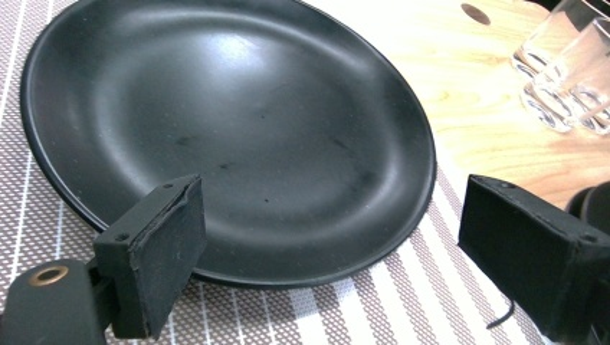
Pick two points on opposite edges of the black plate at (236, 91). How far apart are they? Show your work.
Physical size: about 19.5 cm
Edge pixels: (30, 143), (432, 143)
Size in the image = 432 - 30 = 402 px
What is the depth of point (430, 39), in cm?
34.3
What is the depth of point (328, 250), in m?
0.139
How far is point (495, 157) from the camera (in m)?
0.258
